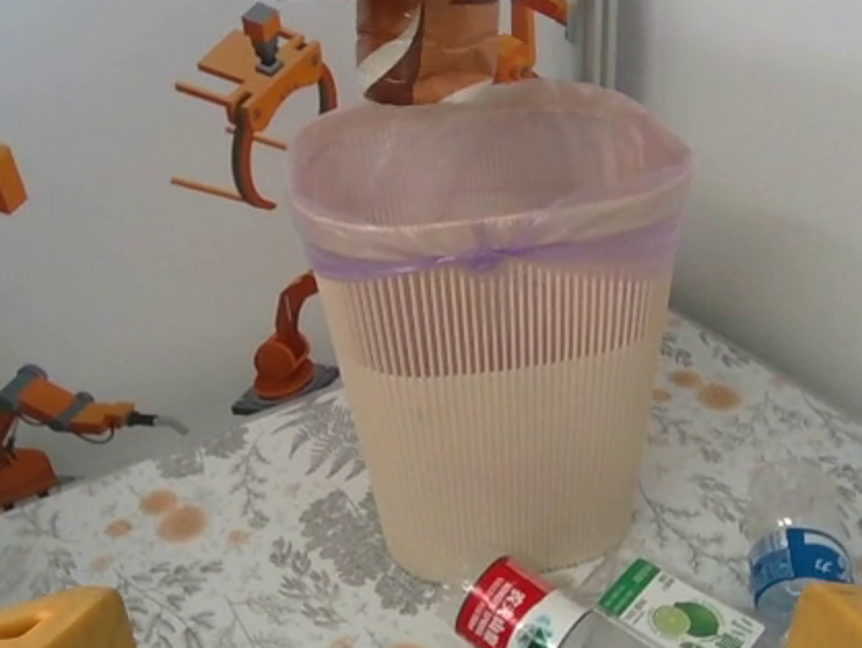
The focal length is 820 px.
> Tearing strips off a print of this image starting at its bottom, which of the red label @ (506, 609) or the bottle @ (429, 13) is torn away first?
the red label
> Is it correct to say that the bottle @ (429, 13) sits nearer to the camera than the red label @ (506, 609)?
yes
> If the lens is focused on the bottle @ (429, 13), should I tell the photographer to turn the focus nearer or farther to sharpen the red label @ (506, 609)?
farther
